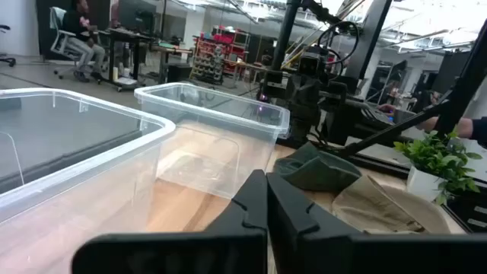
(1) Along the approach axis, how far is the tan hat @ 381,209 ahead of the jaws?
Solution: The tan hat @ 381,209 is 8.5 inches ahead.
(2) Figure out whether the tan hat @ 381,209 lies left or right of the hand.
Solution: Right, judging by the image.
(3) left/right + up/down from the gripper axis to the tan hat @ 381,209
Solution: Go 7.6 inches to the right and 6.7 inches down.
